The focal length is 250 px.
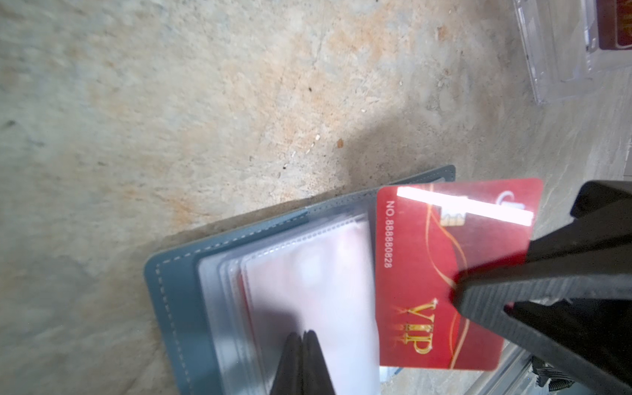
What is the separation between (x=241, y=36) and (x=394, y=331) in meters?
0.126

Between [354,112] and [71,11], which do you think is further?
[354,112]

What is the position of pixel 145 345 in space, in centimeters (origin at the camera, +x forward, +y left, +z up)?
(7.6, 5.5, -4.5)

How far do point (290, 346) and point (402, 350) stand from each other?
0.206 feet

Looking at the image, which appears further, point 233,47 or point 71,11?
point 233,47

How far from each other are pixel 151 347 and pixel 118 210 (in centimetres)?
4.4

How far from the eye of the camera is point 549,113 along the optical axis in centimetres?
24.0

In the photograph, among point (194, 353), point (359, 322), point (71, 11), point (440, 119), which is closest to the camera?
point (71, 11)

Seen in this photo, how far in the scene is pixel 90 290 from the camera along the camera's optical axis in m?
0.067

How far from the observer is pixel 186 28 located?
0.073 m

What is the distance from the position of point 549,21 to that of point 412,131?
14.5 centimetres

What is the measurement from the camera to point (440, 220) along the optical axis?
0.098m

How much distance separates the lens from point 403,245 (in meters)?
0.103

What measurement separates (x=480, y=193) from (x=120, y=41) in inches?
4.78

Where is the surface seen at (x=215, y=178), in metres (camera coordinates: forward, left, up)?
(0.083, 0.034, 0.006)

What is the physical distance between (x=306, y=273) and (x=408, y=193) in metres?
0.048

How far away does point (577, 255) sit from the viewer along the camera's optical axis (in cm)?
9.4

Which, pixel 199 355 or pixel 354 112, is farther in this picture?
pixel 354 112

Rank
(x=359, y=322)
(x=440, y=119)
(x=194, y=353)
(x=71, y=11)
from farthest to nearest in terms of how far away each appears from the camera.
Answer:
(x=440, y=119), (x=359, y=322), (x=194, y=353), (x=71, y=11)

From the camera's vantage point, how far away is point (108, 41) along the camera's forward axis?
0.208ft

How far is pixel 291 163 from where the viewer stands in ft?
0.323

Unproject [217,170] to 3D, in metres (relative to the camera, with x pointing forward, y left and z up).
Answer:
(0.083, 0.034, 0.008)

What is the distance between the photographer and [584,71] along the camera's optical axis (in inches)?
7.74
